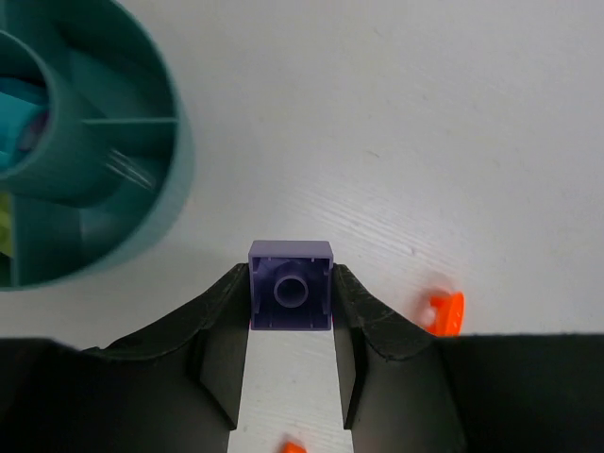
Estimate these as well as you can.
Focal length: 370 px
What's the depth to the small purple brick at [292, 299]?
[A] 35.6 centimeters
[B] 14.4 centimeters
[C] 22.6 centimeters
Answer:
B
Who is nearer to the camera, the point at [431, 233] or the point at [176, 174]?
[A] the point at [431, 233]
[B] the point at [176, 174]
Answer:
B
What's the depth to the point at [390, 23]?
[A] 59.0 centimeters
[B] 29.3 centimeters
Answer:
B
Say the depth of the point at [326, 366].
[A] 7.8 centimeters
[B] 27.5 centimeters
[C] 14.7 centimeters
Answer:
B
